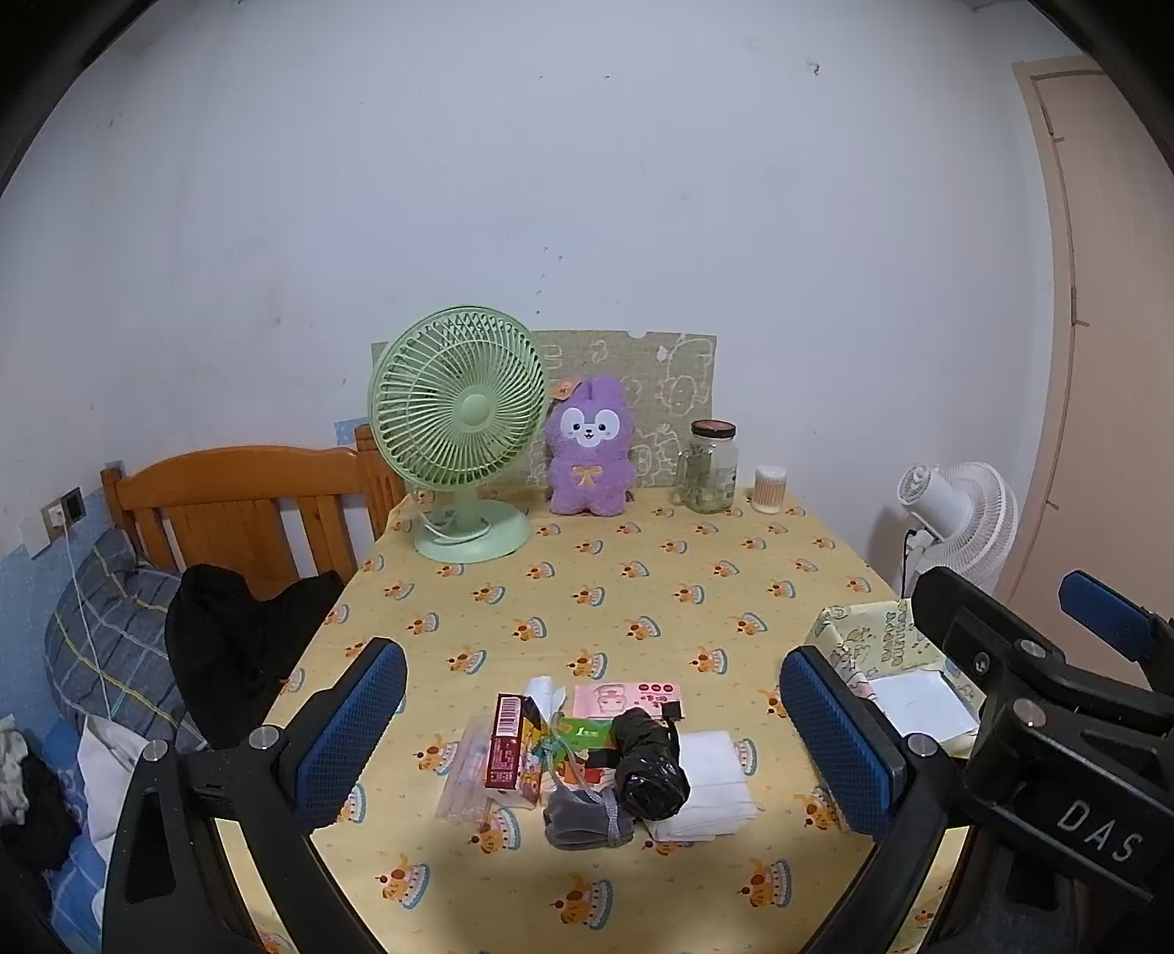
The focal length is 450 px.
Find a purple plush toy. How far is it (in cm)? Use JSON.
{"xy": [588, 425], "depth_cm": 68.2}
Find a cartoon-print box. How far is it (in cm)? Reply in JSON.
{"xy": [866, 641], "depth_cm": 32.1}
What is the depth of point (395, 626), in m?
0.449
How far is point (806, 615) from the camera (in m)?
0.461
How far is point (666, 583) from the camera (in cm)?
53.3
